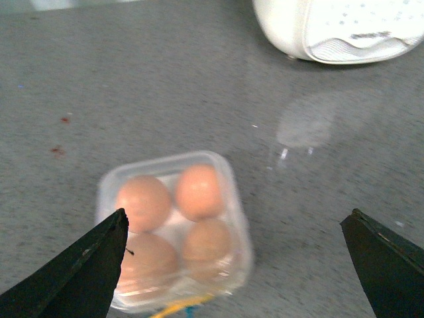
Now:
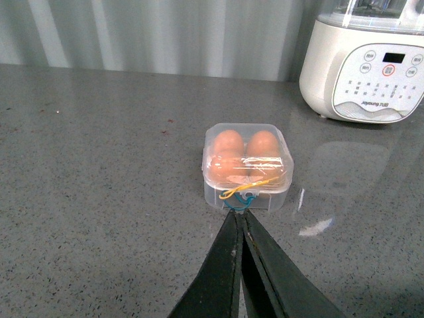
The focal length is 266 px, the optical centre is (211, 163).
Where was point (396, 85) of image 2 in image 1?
[404, 2]
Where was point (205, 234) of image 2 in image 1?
out of view
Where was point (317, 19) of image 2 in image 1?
out of view
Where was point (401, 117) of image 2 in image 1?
[408, 48]
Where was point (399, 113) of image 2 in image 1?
[404, 43]
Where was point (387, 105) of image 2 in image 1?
[388, 33]
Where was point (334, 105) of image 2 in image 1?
[308, 46]
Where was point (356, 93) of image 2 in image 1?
[341, 23]
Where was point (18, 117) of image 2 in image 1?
out of view
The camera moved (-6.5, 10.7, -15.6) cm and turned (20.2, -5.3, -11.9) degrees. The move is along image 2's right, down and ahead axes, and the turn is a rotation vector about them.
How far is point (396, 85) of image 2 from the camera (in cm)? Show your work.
In image 1: (404, 2)
Lens distortion: small
Without the rotation = (404, 2) rotated by (-20.2, 5.3, 11.9) degrees = (438, 145)
Shift in y = 145 - 85 = 60 px
Pixels from centre = 145 - 163 = -18 px
Depth = (focal length * move down - pixels from centre * move ahead) / shift = (266 * 10.7 - (-18) * (-15.6)) / 60 = (2846.2 - 280.8) / 60 = 2565.4 / 60 = 42.8 cm
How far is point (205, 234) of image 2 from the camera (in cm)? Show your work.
In image 1: out of view, so can't triangulate
Depth: about 26.9 cm
